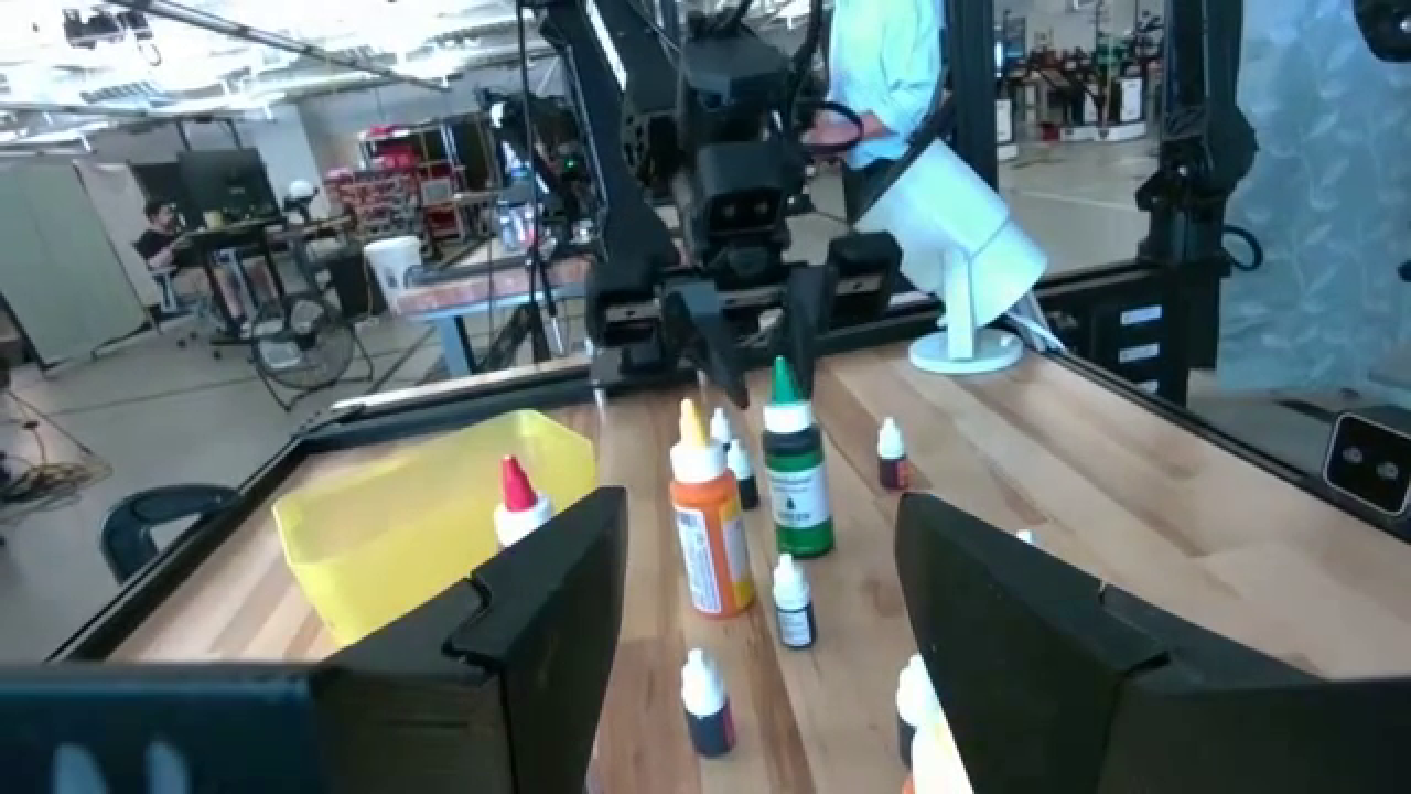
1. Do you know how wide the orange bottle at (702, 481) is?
The orange bottle at (702, 481): about 33 millimeters.
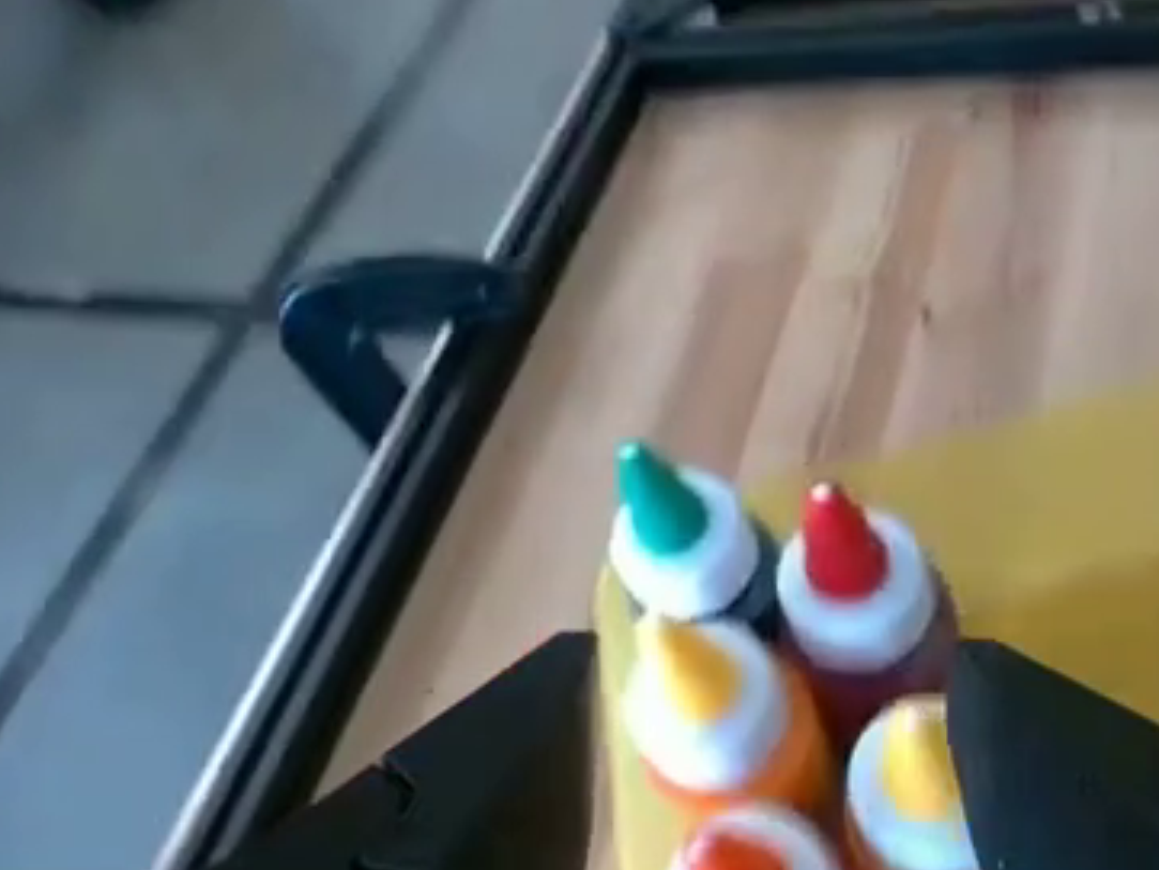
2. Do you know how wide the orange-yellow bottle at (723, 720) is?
The orange-yellow bottle at (723, 720): about 33 millimeters.
